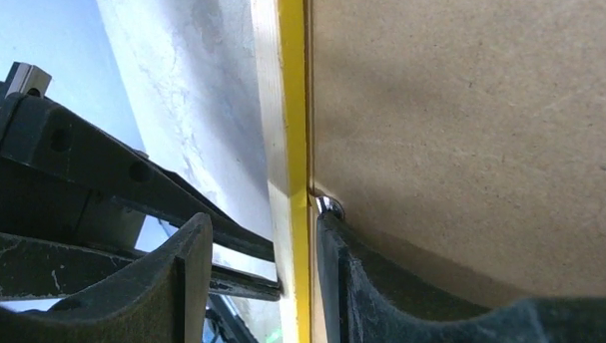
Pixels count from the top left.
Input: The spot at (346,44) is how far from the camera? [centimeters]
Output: 10.4 cm.
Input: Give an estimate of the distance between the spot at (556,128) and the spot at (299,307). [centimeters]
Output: 14.8 cm.
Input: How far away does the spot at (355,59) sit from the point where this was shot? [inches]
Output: 4.1 in.
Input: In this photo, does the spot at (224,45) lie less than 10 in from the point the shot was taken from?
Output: Yes.
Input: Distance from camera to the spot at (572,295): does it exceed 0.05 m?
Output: Yes.
